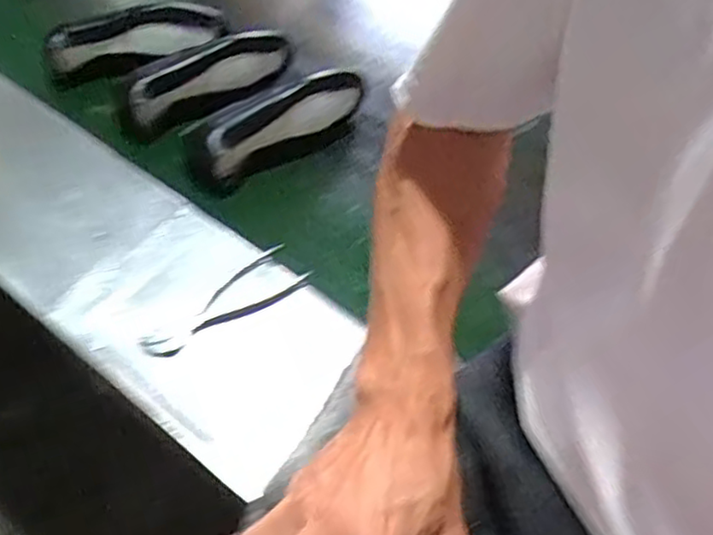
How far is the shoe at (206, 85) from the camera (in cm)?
96.2
